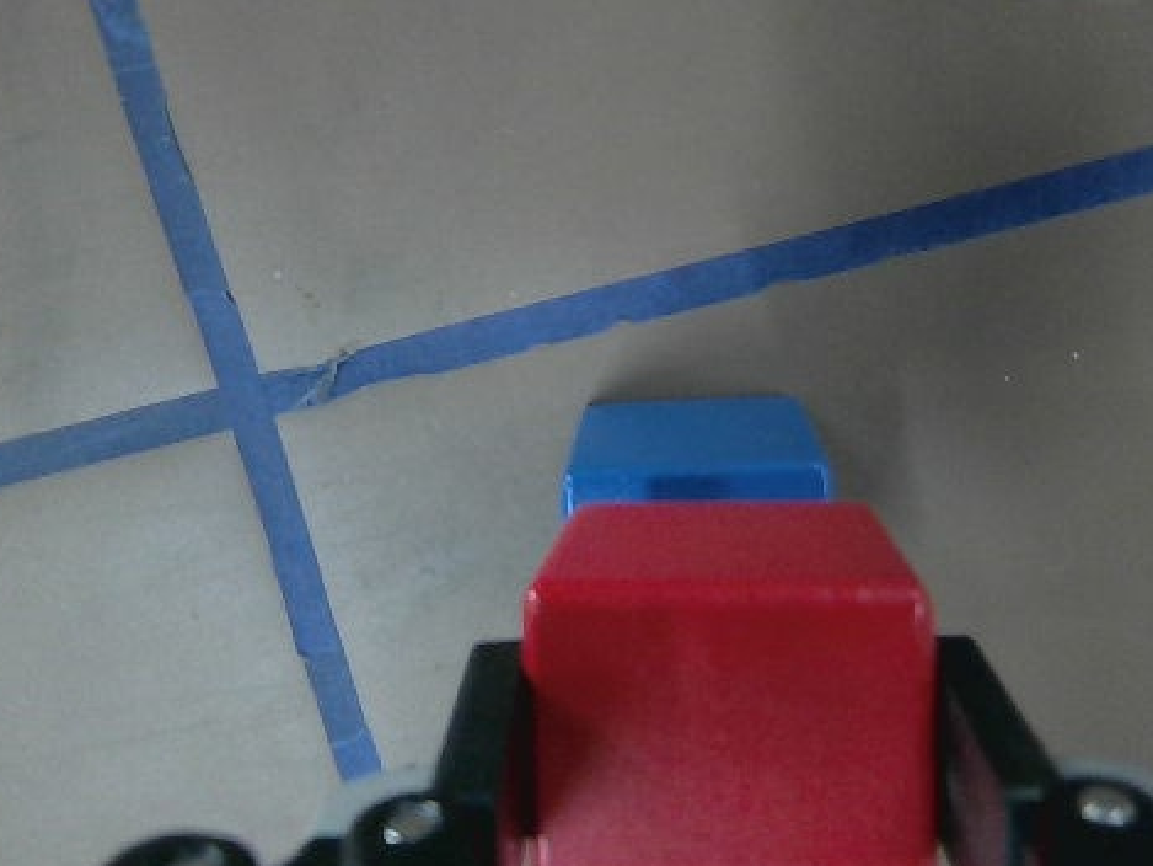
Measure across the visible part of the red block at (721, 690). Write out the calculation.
True span ≈ 4.9 cm
Endpoints: (534, 690), (932, 690)
Span in the image = 932 − 534 = 398 px
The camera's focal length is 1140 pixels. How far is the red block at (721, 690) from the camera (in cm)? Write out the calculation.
Distance from the camera = focal length × true span / span in the image = 1140 × 4.9 / 398 = 14.0 cm
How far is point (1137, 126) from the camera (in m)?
0.241
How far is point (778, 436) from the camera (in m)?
0.224
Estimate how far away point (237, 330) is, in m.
0.254
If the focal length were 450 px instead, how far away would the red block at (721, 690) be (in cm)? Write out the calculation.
Distance from the camera = focal length × true span / span in the image = 450 × 4.9 / 398 = 5.5 cm
